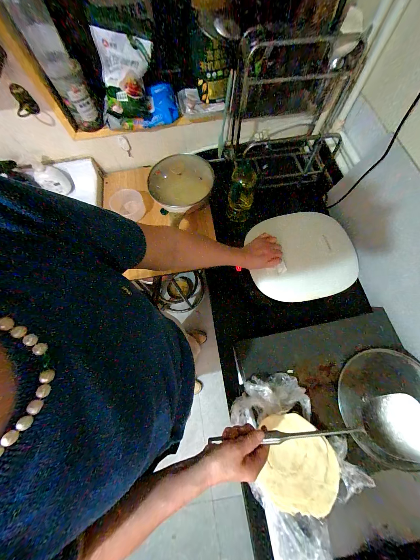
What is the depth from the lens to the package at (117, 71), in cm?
63.6
